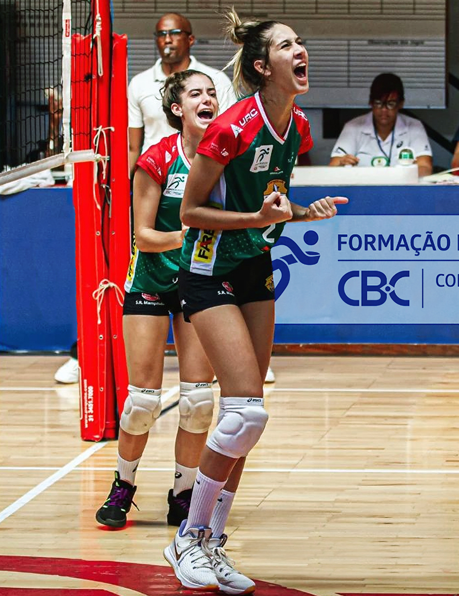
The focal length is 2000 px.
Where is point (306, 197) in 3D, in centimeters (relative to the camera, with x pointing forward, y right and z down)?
(1494, 57, -75)

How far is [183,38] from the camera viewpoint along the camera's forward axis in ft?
45.5

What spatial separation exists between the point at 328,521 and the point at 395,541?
0.56m

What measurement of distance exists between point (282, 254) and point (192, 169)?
8.45 meters

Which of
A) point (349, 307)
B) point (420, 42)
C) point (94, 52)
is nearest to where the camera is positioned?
point (94, 52)

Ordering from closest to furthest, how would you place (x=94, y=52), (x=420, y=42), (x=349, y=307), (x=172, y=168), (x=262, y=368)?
(x=262, y=368) → (x=172, y=168) → (x=94, y=52) → (x=349, y=307) → (x=420, y=42)

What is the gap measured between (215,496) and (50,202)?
894 cm

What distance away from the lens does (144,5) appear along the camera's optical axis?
20.3m

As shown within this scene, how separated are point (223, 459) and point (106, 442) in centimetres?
441

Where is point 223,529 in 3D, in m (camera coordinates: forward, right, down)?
(6.85, -0.02, 0.79)

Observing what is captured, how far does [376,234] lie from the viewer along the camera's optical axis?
1466 centimetres

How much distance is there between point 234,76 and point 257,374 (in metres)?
0.99

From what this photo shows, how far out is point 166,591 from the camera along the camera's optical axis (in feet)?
21.1

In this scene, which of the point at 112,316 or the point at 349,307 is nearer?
the point at 112,316

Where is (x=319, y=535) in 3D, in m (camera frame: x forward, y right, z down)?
(7.61, 0.34, 0.90)

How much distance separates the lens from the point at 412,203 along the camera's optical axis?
48.3ft

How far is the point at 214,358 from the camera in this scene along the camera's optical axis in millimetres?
6264

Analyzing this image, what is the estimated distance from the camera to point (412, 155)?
1576 cm

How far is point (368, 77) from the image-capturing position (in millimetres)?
20839

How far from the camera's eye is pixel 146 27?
67.8 feet

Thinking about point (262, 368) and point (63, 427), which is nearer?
point (262, 368)

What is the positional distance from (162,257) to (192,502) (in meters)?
1.73

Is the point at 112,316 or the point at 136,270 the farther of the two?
the point at 112,316
